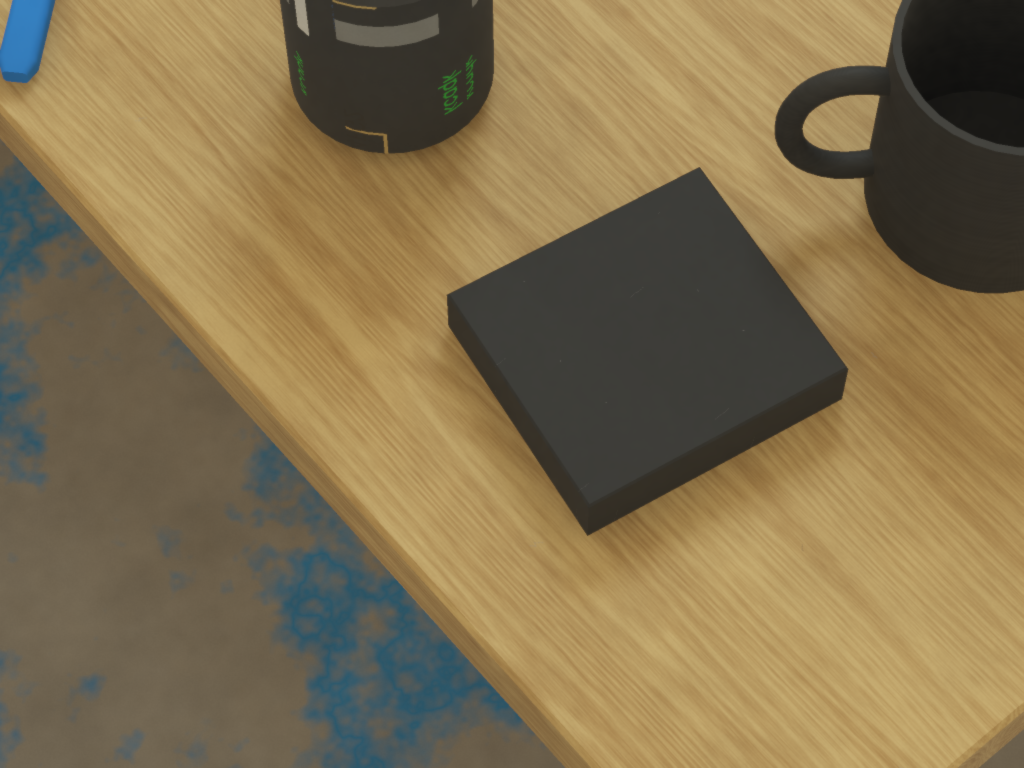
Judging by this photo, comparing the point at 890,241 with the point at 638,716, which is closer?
the point at 638,716

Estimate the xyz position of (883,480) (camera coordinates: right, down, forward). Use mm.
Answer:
(128, 33, 949)

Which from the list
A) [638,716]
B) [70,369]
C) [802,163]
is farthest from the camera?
[70,369]

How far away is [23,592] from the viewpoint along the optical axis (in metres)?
1.618

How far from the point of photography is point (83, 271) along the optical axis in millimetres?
1722

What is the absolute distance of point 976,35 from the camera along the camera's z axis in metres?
0.989

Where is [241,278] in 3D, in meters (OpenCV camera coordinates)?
(-0.097, -0.038, 0.988)

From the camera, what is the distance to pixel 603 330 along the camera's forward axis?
37.41 inches

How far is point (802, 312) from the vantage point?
3.127 feet

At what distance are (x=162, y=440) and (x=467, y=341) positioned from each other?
0.731 m

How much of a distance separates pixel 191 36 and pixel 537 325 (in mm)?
192

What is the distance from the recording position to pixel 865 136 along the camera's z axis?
3.332 ft

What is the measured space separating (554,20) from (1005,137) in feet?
0.572

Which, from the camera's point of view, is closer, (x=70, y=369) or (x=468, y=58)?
(x=468, y=58)

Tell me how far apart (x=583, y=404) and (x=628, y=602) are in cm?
6.9

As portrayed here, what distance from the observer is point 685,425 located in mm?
932

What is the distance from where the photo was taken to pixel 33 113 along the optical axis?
1.023 meters
